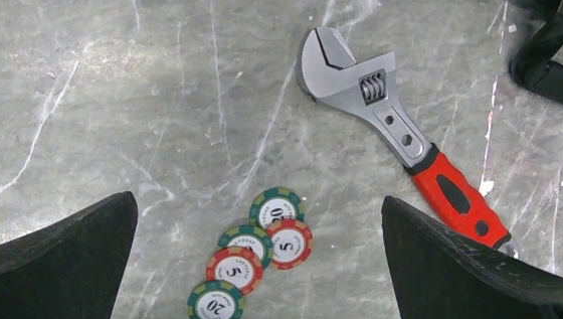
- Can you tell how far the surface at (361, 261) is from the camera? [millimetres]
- About 336 mm from the camera.
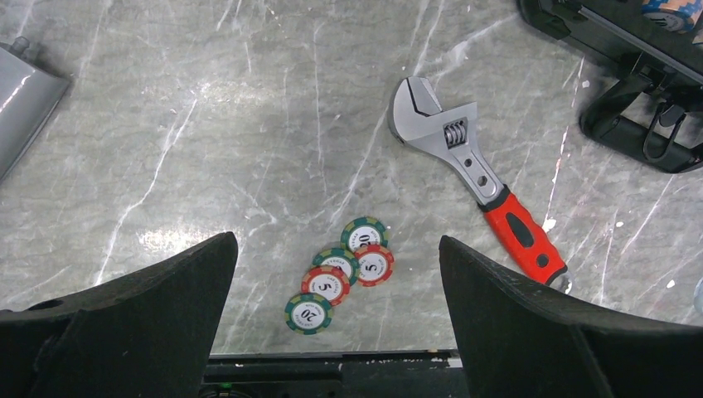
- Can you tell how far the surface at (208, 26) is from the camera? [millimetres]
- About 240 mm from the camera.
